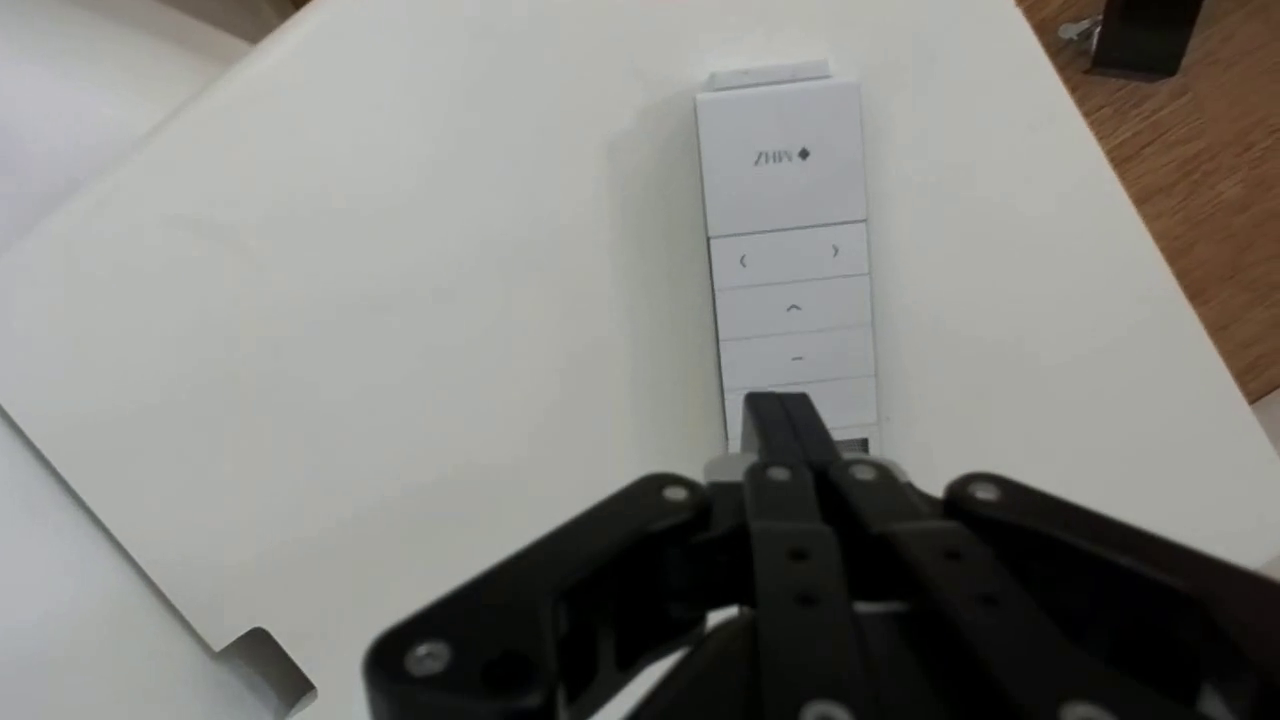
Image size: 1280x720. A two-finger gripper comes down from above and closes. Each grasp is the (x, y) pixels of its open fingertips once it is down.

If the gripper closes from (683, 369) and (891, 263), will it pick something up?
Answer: Yes

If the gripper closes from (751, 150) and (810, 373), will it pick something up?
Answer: No

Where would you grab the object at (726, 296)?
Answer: [[666, 276], [898, 252]]

